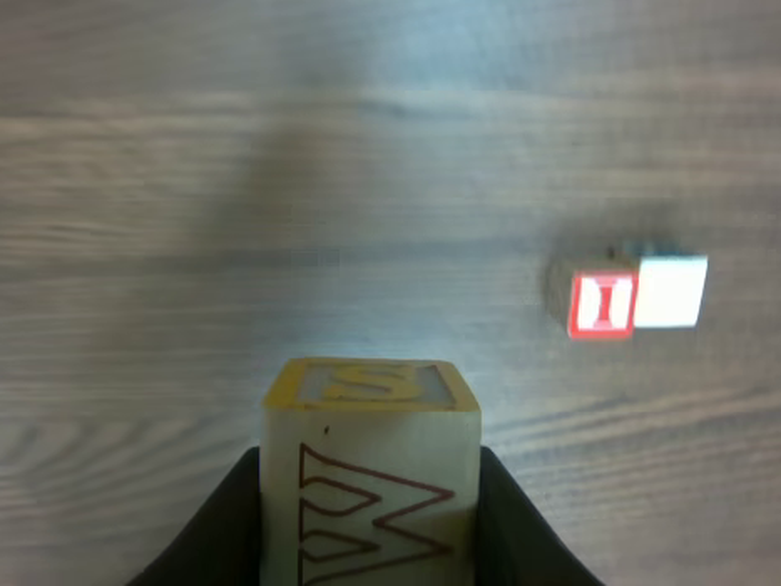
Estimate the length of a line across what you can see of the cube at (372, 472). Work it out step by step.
True span ≈ 3.1 cm
Edge pixels: (261, 472), (477, 472)
Apparent span = 477 − 261 = 216 px
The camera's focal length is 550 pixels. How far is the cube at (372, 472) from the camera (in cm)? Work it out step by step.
Distance = focal length × true span / apparent span = 550 × 3.1 / 216 = 7.9 cm
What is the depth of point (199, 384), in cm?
28.8
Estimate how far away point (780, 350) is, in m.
0.29
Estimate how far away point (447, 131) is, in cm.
25.0
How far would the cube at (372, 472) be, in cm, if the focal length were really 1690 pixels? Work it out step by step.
Distance = focal length × true span / apparent span = 1690 × 3.1 / 216 = 24.3 cm
